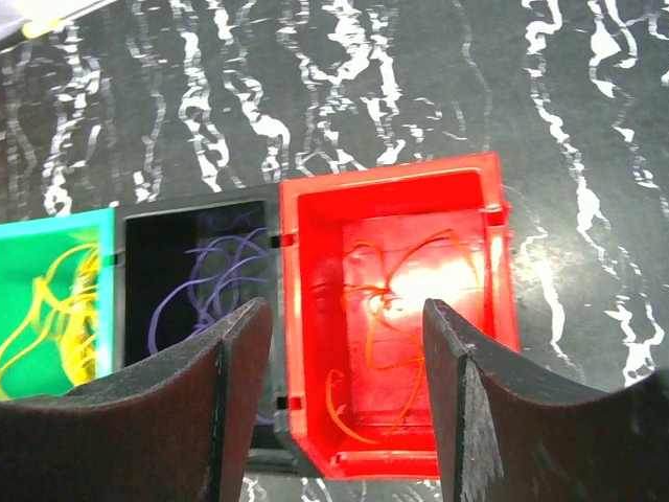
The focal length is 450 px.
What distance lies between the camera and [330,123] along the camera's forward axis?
34.7 cm

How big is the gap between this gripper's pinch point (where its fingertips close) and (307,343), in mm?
110

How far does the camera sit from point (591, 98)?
0.28 metres

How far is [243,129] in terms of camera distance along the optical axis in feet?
1.22

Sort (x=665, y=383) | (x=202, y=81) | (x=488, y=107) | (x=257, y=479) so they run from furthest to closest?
(x=202, y=81) → (x=257, y=479) → (x=488, y=107) → (x=665, y=383)

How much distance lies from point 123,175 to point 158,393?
0.38 metres

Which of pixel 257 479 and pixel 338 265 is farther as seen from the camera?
pixel 257 479

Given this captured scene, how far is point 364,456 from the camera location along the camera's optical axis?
0.868 ft

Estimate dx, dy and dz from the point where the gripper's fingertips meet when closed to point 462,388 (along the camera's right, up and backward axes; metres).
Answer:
(0.021, -0.007, 0.065)

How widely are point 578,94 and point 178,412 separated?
31.2 cm

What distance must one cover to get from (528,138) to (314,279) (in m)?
0.17

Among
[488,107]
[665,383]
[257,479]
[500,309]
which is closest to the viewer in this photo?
[665,383]

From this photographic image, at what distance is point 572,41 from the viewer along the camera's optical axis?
0.29m

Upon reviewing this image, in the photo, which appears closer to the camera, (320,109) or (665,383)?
(665,383)

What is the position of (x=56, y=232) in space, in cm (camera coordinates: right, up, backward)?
(-18.9, 1.2, -32.2)

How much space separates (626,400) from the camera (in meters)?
0.04

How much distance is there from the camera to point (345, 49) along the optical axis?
350 millimetres

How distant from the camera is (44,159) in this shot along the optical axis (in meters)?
0.44

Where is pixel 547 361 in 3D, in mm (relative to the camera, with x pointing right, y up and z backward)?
(134, -70, -275)

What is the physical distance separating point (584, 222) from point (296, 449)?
0.22 meters

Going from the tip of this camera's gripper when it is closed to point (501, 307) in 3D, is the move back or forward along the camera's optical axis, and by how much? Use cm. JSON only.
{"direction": "forward", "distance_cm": 6.7}

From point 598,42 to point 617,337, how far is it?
0.19 metres

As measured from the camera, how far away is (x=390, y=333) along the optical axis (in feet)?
1.01

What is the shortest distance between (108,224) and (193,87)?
6.09 inches

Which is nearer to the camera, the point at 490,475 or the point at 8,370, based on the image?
the point at 490,475

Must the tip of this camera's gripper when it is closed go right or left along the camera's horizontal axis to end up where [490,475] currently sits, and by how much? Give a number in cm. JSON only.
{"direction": "right", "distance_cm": 2.1}

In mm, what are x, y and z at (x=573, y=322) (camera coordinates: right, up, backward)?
(150, -45, -273)
